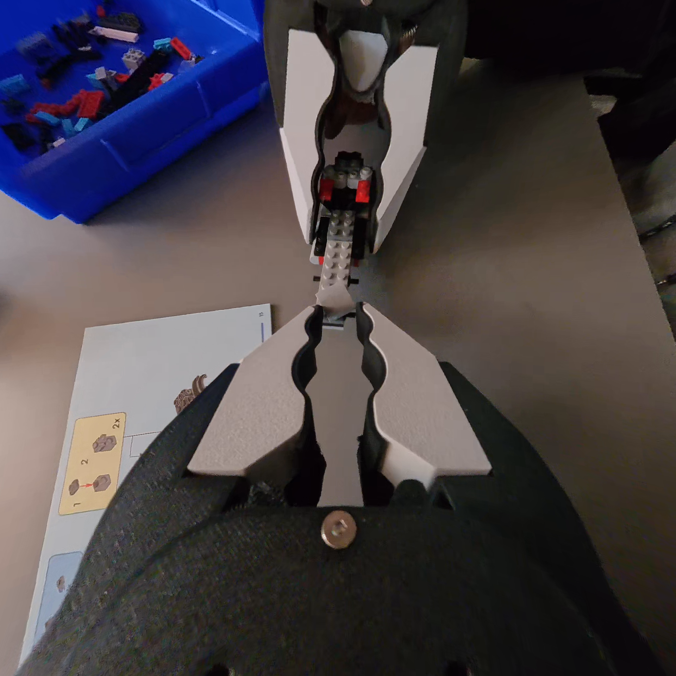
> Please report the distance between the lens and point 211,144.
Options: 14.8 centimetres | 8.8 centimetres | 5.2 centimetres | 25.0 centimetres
25.0 centimetres
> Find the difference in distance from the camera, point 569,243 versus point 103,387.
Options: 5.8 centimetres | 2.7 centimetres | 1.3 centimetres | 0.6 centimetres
2.7 centimetres
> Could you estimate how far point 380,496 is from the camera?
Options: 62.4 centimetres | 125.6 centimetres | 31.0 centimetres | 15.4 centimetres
15.4 centimetres
